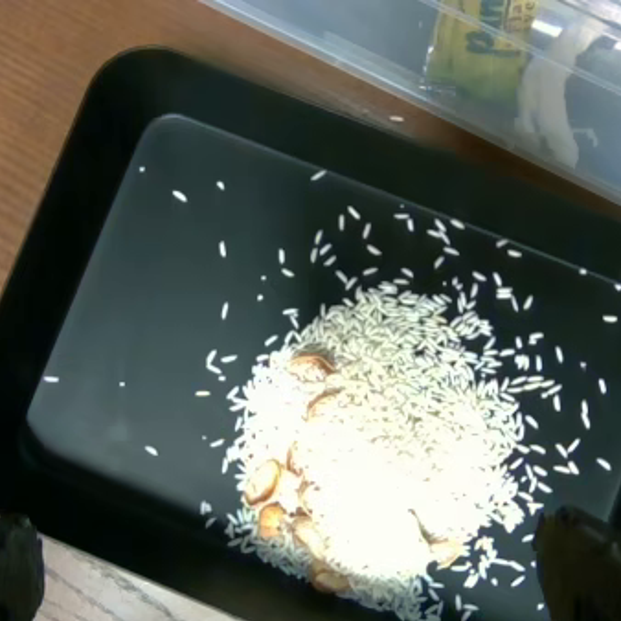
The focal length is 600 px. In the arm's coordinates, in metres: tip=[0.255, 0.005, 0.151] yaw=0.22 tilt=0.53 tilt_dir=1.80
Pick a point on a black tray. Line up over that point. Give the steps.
Black tray: at (182, 129)
Where the gripper would land: (282, 440)
Offset right in the picture ≈ -0.047 m
Offset up in the picture ≈ 0.135 m
Picture right, in the arm's axes = (cos(yaw), sin(yaw)) = (cos(0.22), sin(0.22)) = (0.976, 0.218)
Picture up, in the arm's axes = (-sin(yaw), cos(yaw)) = (-0.218, 0.976)
Move = offset right · picture right + offset up · picture up = -0.047 · (0.976, 0.218) + 0.135 · (-0.218, 0.976) = (-0.075, 0.122) m
Goal = tip + move = (0.255, 0.005) + (-0.075, 0.122) = (0.180, 0.127) m
Length of the move = √((-0.075)² + 0.122²) = 0.143 m
Lined up before moving (within 0.02 m)? 0.143 ≥ 0.02, so no
